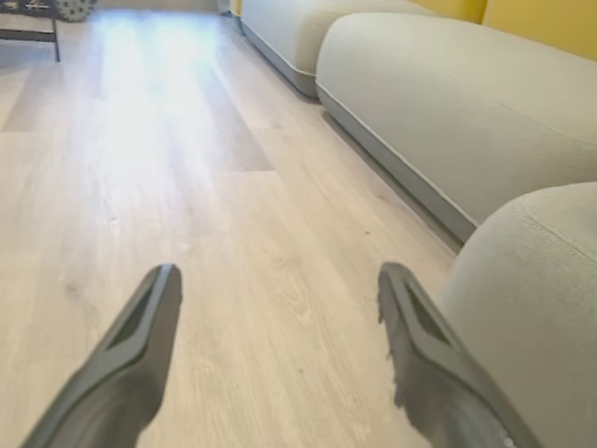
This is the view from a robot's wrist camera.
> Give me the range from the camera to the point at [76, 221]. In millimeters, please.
approximately 1041 mm
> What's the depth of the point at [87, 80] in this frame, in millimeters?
approximately 1850 mm
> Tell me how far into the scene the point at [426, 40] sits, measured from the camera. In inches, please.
approximately 51.0 in
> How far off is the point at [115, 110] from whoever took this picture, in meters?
approximately 1.621 m
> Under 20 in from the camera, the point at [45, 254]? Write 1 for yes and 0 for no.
0
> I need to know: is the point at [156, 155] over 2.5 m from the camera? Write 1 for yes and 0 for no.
0
